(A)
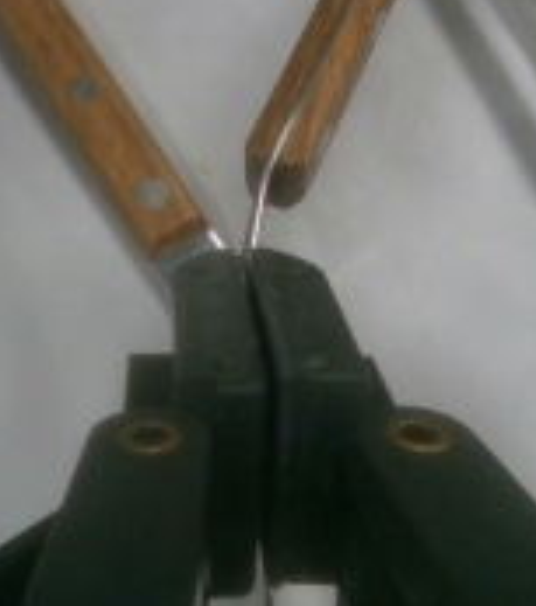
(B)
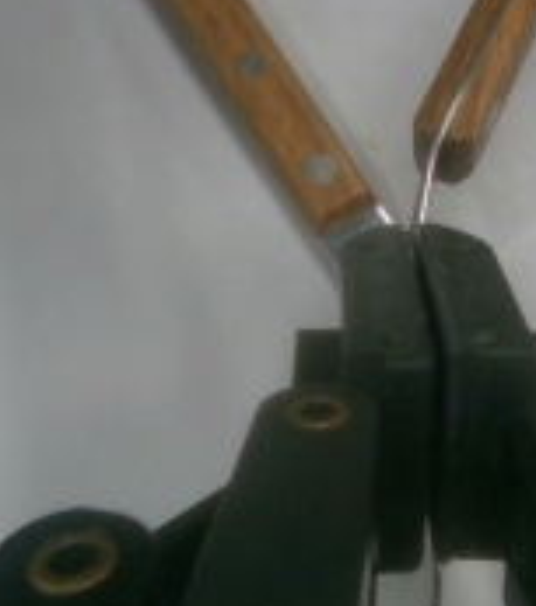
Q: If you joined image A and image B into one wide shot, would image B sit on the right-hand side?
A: no
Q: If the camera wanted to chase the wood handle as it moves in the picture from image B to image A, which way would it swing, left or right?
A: left
